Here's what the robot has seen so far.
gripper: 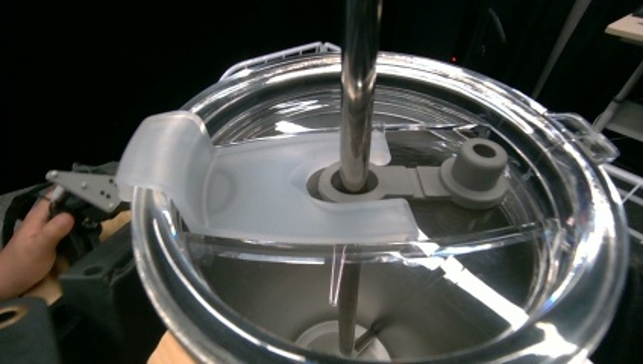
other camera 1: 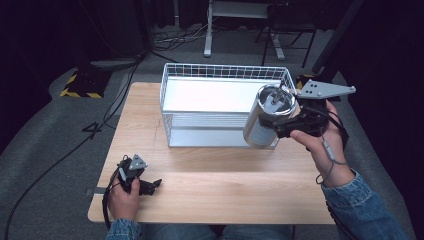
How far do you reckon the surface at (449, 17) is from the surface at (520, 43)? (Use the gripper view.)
The distance is about 51 cm.
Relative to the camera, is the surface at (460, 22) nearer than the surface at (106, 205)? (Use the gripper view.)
No
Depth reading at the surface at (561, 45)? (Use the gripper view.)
I'd say 165 cm.
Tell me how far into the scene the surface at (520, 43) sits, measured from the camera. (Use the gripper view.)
Estimated at 172 cm.
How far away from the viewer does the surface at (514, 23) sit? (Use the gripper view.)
It's roughly 161 cm from the lens.
